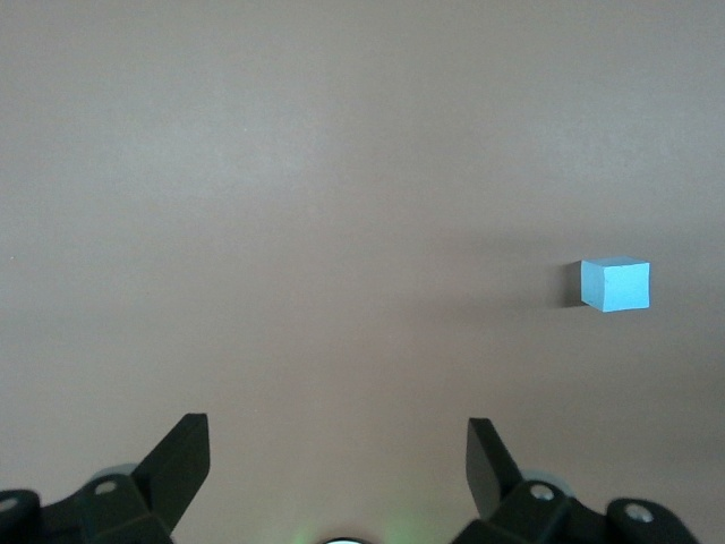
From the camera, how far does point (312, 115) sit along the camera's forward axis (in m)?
0.59

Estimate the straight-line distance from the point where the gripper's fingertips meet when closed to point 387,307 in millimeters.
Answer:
470

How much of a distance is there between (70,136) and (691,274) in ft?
2.91

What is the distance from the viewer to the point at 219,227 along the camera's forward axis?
61.5 centimetres

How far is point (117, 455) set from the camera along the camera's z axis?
2.233ft

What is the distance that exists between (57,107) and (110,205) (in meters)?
0.14

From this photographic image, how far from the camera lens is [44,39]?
574 millimetres

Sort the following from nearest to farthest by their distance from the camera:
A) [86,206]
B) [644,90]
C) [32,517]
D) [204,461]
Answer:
[32,517]
[204,461]
[644,90]
[86,206]

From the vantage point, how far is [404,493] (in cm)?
68.5

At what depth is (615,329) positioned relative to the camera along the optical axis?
0.63 metres

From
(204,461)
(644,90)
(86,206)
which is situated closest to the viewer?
(204,461)

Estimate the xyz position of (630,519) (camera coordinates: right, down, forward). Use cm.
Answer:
(5.8, 5.3, 9.5)

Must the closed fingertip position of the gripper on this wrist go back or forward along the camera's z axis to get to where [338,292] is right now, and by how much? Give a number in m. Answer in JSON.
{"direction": "forward", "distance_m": 0.465}

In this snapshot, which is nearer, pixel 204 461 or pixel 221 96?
pixel 204 461

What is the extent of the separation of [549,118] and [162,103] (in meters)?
0.52

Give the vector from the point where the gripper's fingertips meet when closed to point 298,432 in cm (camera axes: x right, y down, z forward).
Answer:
(-9.3, 17.5, 50.5)

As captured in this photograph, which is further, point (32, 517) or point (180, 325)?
point (180, 325)

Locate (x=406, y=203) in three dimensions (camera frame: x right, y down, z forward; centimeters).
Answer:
(5.5, -10.1, 60.5)

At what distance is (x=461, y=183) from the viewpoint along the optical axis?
59.9 centimetres

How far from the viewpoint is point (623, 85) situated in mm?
573

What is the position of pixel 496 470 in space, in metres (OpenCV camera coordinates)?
(0.035, 0.052, 0.117)

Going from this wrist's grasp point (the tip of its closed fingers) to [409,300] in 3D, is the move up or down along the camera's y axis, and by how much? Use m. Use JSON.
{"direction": "up", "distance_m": 0.028}

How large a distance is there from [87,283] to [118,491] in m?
0.63

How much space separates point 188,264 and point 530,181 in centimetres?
49.2

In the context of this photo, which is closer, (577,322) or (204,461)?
(204,461)

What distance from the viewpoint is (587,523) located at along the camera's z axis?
4.01 inches

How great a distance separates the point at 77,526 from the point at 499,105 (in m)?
0.61
